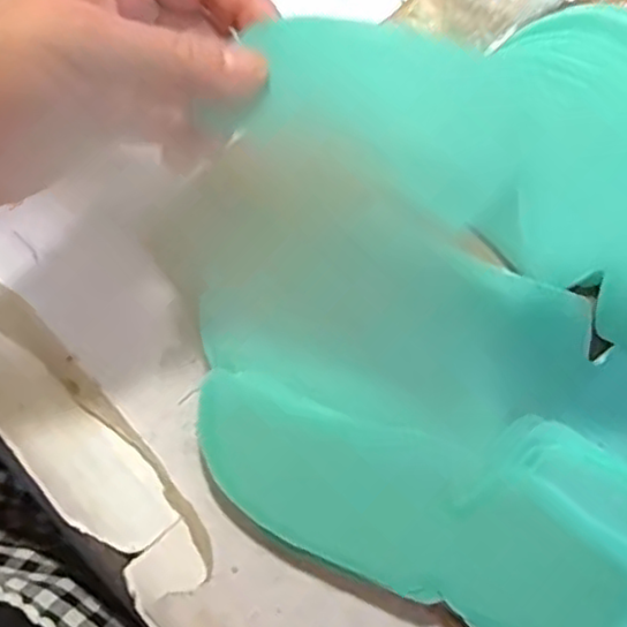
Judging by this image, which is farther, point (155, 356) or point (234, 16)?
point (155, 356)

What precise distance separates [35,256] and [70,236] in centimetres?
1.9

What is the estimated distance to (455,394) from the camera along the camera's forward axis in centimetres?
32.7

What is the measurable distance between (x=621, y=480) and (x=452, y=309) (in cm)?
10.2

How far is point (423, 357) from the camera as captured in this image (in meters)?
0.33

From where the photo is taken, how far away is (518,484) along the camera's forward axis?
316mm

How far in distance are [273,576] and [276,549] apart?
0.01 m

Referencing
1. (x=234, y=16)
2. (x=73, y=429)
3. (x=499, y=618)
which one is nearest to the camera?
(x=234, y=16)

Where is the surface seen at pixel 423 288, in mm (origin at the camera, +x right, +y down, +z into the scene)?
(48, -11, 327)

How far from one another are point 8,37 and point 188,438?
18.4 centimetres

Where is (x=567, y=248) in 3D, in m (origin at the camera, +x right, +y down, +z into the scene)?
(0.112, -0.029, 0.325)

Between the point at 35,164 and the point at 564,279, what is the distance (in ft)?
0.72

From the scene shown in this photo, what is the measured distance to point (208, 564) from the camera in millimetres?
336

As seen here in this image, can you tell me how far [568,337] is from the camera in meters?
0.33

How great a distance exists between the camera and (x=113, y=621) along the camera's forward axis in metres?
0.36

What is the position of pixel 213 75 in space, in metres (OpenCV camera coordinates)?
(-0.034, -0.082, 0.260)

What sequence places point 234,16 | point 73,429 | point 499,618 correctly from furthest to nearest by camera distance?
point 73,429
point 499,618
point 234,16

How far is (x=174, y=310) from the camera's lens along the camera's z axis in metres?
0.35

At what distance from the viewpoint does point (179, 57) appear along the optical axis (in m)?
0.25

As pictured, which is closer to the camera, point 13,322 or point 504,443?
point 504,443

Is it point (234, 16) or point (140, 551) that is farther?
point (140, 551)

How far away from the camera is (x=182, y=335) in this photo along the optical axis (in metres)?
0.35
